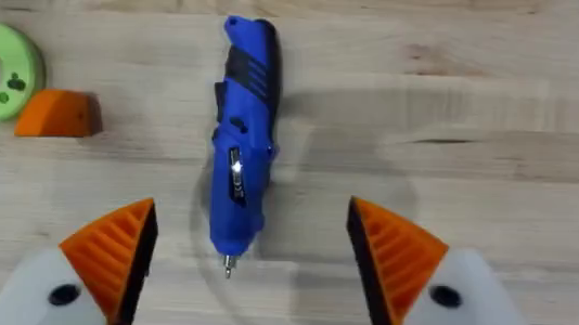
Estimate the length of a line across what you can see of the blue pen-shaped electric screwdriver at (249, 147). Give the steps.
Actual size ≈ 5.4 cm
Edges: (213, 145), (276, 150)
Size in the image = √((276 − 213)² + (150 − 145)²) = 63 px
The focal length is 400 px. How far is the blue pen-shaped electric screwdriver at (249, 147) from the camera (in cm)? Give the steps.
Depth = focal length × actual size / size in the image = 400 × 5.4 / 63 = 34.3 cm
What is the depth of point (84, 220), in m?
0.385
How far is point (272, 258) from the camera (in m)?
0.383
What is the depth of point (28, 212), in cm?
38.6
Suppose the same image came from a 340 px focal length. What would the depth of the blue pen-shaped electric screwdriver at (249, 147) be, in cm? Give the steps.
Depth = focal length × actual size / size in the image = 340 × 5.4 / 63 = 29.1 cm
